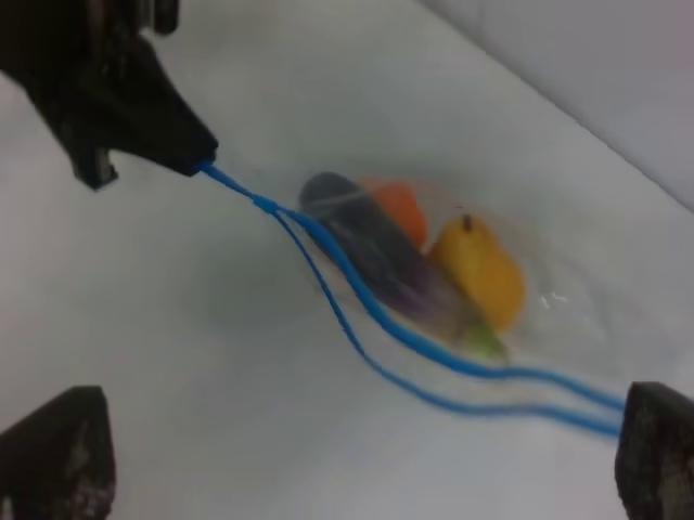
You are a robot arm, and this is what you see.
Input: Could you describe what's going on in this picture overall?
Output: A dark gripper at the upper left is holding the end of a blue cord over a pale surface. The cord runs across the picture past a clear bag containing an eggplant, a yellow pear-shaped fruit and something orange. More dark parts poke in at the lower corners, and the view is a little blurry.
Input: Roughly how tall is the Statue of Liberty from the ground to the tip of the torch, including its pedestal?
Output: It stands about 93 meters (305 feet) tall.
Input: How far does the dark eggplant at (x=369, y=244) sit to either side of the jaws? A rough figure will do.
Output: 0.02 m right
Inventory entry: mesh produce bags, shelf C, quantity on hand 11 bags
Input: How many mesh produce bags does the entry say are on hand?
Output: 11 bags
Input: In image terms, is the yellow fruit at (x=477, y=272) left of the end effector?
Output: no
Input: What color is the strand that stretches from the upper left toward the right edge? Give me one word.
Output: Blue
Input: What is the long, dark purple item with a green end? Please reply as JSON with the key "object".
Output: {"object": "eggplant"}
